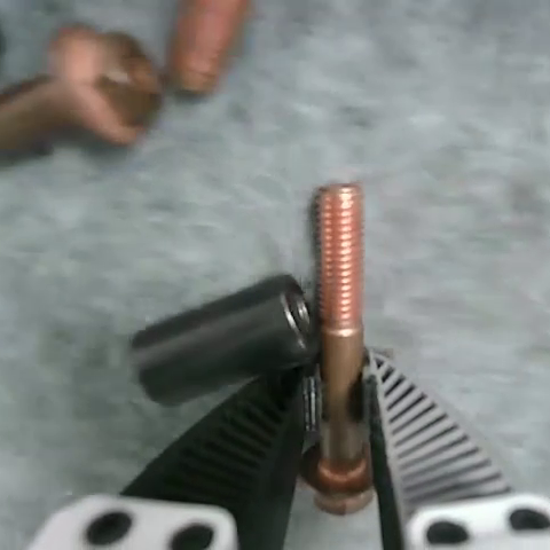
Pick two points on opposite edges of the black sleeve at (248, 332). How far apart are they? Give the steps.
Actual size ≈ 4.1 cm
Edges: (140, 368), (311, 312)
Size in the image = √((311 − 140)² + (368 − 312)²) = 180 px
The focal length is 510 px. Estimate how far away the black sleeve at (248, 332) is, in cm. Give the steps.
Depth = focal length × actual size / size in the image = 510 × 4.1 / 180 = 11.6 cm
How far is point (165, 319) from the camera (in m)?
0.12
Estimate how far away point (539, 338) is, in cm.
11.7
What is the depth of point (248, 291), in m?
0.11
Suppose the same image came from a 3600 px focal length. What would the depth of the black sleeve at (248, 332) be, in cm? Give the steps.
Depth = focal length × actual size / size in the image = 3600 × 4.1 / 180 = 82.0 cm
